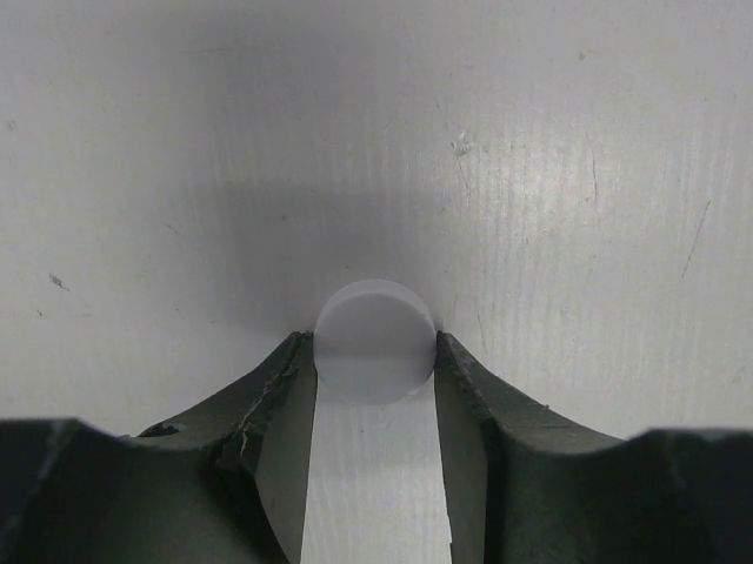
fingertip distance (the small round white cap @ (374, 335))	1.2 cm
